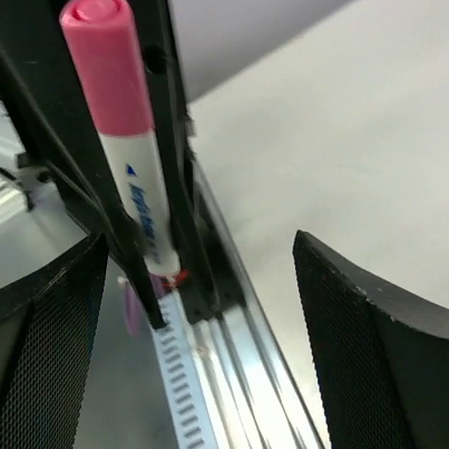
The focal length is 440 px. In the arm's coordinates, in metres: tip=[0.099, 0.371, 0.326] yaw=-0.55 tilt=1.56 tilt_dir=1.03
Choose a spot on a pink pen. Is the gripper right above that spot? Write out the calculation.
Pink pen: pixel (96, 19)
Spot straight below the gripper: (198, 243)
Offset right in the image ≈ 0.021 m, after correcting for the viewing angle (in raw pixels, the point is left of the landing spot)
Offset up in the image ≈ -0.004 m
Image right, in the arm's axes = (cos(yaw), sin(yaw)) = (cos(-0.55), sin(-0.55)) = (0.853, -0.523)
Image up, in the arm's axes = (-sin(yaw), cos(yaw)) = (0.523, 0.853)
Move = offset right · image right + offset up · image up = 0.021 · (0.853, -0.523) + (-0.004) · (0.523, 0.853) = (0.016, -0.014) m
Target = tip + move = (0.099, 0.371) + (0.016, -0.014) = (0.115, 0.357) m
Length of the move = √(0.016² + (-0.014)²) = 0.021 m
Lined up (within 0.02 m)? 0.021 ≥ 0.02, so no
